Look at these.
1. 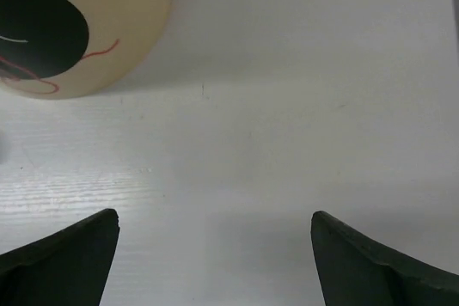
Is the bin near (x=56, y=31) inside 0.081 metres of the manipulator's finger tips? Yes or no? No
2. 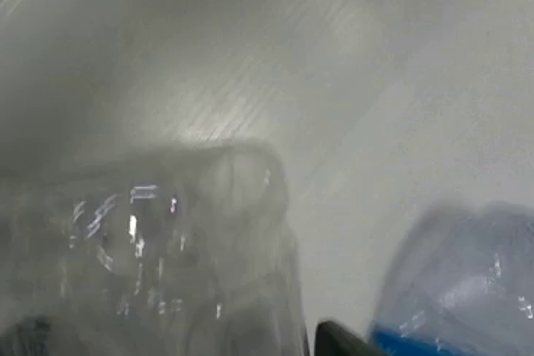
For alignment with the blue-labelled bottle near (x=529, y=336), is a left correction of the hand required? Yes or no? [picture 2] No
